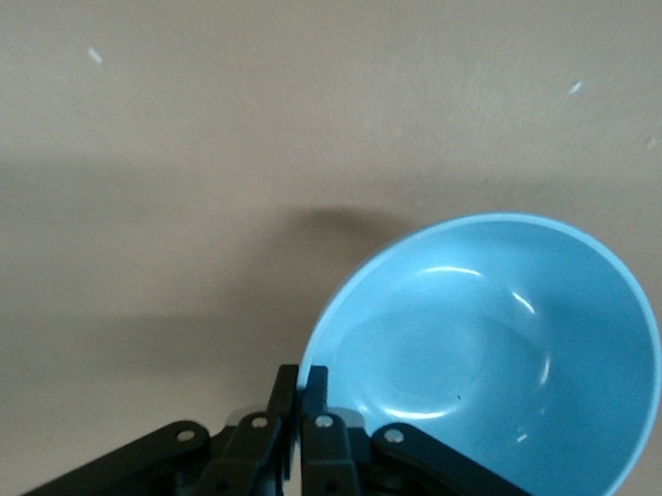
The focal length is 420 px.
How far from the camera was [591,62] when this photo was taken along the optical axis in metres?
0.219

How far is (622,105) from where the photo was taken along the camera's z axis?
0.744 feet

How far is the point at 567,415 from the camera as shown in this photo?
0.175 metres

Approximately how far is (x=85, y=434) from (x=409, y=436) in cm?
19.4

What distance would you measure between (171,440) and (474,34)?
215mm

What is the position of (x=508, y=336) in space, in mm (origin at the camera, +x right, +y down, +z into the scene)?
(78, 39, 185)

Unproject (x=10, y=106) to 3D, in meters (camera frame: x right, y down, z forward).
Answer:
(-0.141, -0.062, 0.183)

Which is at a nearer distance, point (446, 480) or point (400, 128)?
point (446, 480)

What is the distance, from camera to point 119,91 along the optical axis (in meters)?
0.188

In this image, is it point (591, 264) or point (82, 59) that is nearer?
point (591, 264)

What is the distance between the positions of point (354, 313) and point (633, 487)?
266 millimetres

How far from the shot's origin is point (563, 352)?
178 millimetres

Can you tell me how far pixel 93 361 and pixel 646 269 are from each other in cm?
31.8

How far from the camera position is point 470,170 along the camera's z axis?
0.727 feet

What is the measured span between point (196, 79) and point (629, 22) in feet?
0.722

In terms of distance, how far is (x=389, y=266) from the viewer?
17.1cm

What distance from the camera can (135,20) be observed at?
183mm

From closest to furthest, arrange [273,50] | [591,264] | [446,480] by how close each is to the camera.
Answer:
[446,480]
[591,264]
[273,50]

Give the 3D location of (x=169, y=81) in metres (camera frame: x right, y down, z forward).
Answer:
(-0.073, -0.076, 0.190)

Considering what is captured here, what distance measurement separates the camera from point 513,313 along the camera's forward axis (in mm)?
183

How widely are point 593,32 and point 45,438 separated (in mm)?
355

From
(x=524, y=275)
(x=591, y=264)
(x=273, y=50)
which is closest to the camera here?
(x=591, y=264)

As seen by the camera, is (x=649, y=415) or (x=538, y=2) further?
(x=538, y=2)
